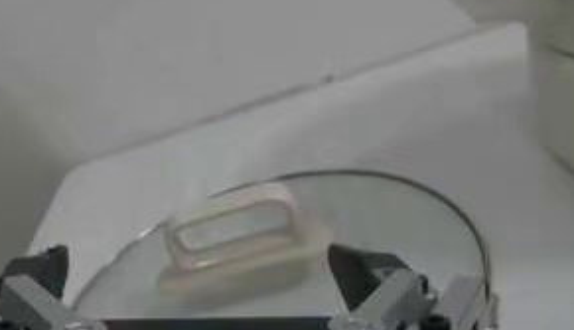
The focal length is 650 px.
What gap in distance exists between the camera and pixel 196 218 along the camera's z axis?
1.376ft

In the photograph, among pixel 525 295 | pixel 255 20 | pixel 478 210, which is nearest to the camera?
pixel 525 295

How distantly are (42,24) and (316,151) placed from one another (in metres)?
0.345

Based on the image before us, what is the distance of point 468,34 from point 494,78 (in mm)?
130

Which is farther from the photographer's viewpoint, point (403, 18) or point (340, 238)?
point (403, 18)

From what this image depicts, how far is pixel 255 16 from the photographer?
70.7 centimetres

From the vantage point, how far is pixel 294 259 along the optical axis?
1.374 ft

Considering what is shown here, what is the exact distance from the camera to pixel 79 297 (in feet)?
1.590

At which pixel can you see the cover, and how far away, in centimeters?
(269, 240), 42.1 centimeters

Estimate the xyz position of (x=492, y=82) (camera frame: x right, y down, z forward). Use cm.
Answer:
(18.0, -7.6, 61.8)

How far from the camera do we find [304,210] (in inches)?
20.05

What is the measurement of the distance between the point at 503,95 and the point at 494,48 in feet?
0.384

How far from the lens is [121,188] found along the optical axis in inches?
25.36

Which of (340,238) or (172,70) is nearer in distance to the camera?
(340,238)

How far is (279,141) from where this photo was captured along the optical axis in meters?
0.637

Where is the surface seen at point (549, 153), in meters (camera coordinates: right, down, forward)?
(0.176, -0.010, 0.485)

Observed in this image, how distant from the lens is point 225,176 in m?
0.598

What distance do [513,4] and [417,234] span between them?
15.3 cm
